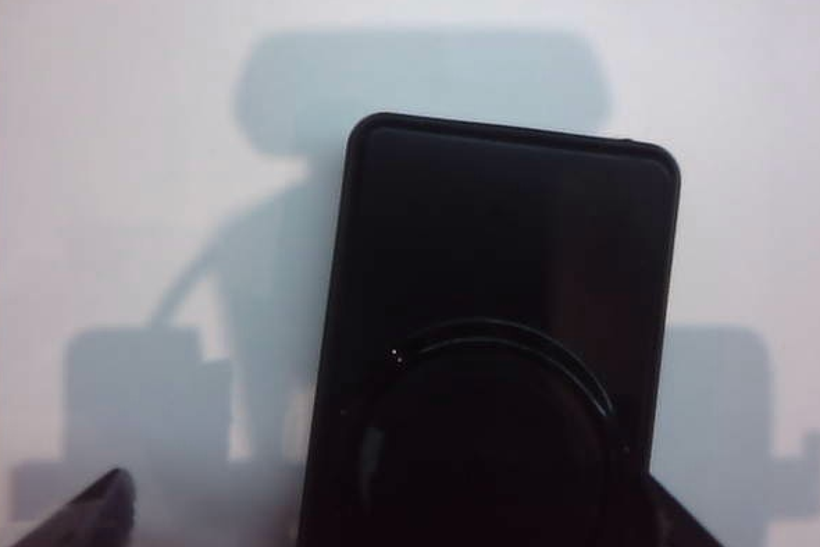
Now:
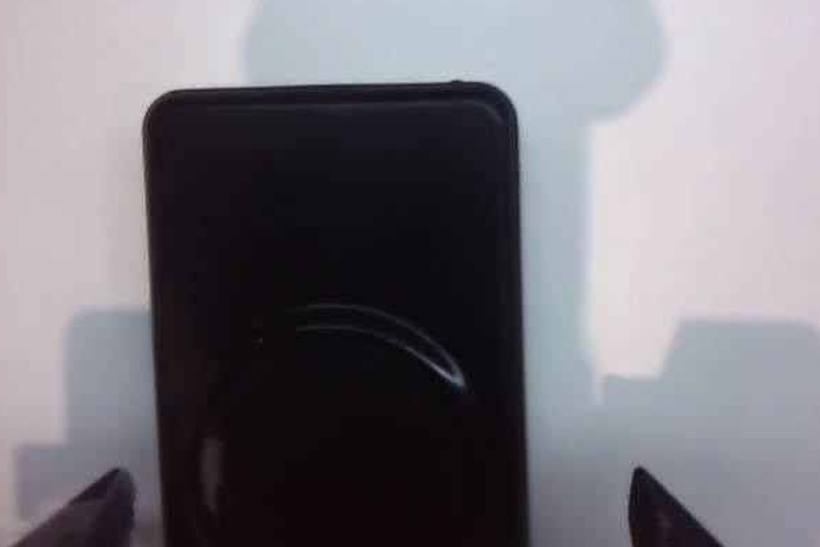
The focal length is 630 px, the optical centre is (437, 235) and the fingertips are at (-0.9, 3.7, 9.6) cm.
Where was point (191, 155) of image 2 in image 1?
[390, 171]
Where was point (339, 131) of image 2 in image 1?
[526, 169]
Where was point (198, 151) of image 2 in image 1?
[397, 168]
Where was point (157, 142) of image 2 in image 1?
[361, 155]
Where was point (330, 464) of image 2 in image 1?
[480, 463]
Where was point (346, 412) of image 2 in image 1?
[500, 417]
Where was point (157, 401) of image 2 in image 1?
[319, 392]
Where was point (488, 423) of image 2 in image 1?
[623, 442]
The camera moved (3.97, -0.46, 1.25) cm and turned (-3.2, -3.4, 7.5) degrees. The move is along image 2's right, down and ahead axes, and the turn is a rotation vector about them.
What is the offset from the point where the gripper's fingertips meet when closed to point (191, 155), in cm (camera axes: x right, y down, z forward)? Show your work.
In image 1: (390, 171)
Lens distortion: small
Corrected for the turn = (390, 171) rotated by (3.2, 3.4, -7.5) degrees = (417, 140)
Shift in x = 417 - 191 = 226 px
Pixels from centre = 417 - 437 = -20 px
Depth = (focal length * move right - pixels from centre * move ahead) / shift = (630 * 3.97 - (-20) * 1.25) / 226 = (2501.1 - (-25)) / 226 = 2526.1 / 226 = 11.2 cm
Right of the camera = (x - centre x) * depth / focal length = (191 - 437) * 11.2 / 630 = -4.4 cm
Down from the camera = (y - centre y) * depth / focal length = (155 - 235) * 11.2 / 630 = -1.4 cm
From the fingertips = (right, down, depth) - fingertips = (-4.4, -1.4, 11.2) - (-0.9, 3.7, 9.6) = (-3.5, -5.1, 1.6) cm
Is that point where the fingertips would close? no
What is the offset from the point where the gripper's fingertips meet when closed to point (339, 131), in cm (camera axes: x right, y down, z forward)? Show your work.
In image 1: (526, 169)
Lens distortion: small
Corrected for the turn = (526, 169) rotated by (3.2, 3.4, -7.5) degrees = (553, 119)
Shift in x = 553 - 339 = 214 px
Pixels from centre = 553 - 437 = 116 px
Depth = (focal length * move right - pixels from centre * move ahead) / shift = (630 * 3.97 - 116 * 1.25) / 214 = (2501.1 - 145) / 214 = 2356.1 / 214 = 11.0 cm
Right of the camera = (x - centre x) * depth / focal length = (339 - 437) * 11.0 / 630 = -1.7 cm
Down from the camera = (y - centre y) * depth / focal length = (131 - 235) * 11.0 / 630 = -1.8 cm
From the fingertips = (right, down, depth) - fingertips = (-1.7, -1.8, 11.0) - (-0.9, 3.7, 9.6) = (-0.8, -5.5, 1.4) cm
Is that point where the fingertips would close? no
